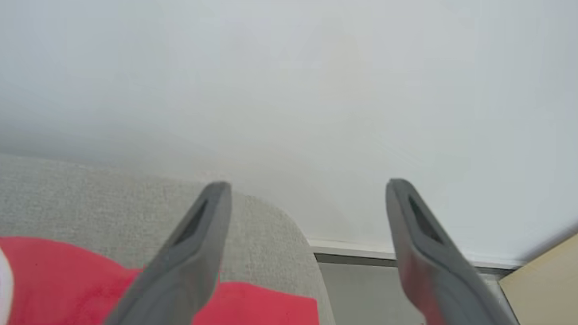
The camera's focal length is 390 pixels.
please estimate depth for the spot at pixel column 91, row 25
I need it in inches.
~13 inches

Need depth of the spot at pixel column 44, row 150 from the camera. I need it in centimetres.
~42 centimetres

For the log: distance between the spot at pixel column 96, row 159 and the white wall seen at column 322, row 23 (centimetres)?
~28 centimetres

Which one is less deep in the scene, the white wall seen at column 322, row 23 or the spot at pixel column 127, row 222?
The spot at pixel column 127, row 222

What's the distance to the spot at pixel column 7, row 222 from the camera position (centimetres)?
~25 centimetres

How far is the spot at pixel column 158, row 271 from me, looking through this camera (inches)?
~3 inches

